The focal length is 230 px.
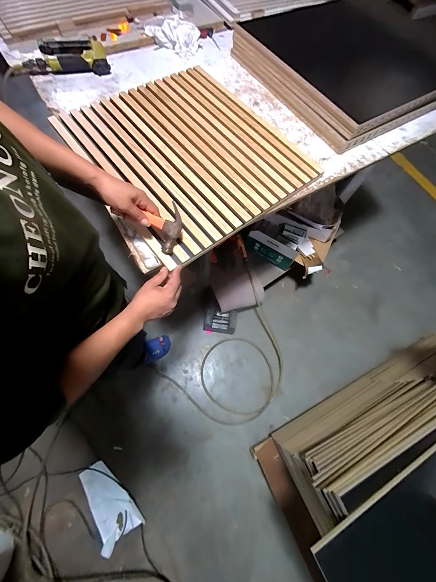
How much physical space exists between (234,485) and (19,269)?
123.2 cm

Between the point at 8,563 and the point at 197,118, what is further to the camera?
the point at 8,563

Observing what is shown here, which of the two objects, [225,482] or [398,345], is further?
[398,345]

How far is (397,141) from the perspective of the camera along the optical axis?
2.452 feet

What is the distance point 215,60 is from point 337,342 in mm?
1371

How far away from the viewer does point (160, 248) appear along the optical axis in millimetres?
513

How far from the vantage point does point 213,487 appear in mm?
1024

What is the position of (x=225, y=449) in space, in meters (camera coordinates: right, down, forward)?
(0.034, 0.742, 1.079)

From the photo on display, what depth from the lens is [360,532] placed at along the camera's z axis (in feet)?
1.72

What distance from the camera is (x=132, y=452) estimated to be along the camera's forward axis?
3.418 feet

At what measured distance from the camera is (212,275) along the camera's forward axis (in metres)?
1.21

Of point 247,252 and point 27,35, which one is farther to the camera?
point 247,252

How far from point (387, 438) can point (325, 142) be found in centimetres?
84.5

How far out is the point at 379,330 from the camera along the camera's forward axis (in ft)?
4.30

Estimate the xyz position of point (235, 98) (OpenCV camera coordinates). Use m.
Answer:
(0.055, -0.606, 0.729)

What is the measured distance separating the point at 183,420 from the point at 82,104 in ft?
4.13

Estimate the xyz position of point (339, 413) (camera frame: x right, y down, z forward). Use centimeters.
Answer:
(49.0, 49.4, 93.2)

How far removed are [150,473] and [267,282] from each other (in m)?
1.03

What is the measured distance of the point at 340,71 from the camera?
1096 mm

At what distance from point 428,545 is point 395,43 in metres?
1.63

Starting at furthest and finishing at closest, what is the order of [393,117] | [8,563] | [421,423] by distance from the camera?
[8,563], [393,117], [421,423]

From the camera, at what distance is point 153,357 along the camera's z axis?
1150 mm

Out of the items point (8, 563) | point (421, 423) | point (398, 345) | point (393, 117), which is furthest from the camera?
point (398, 345)
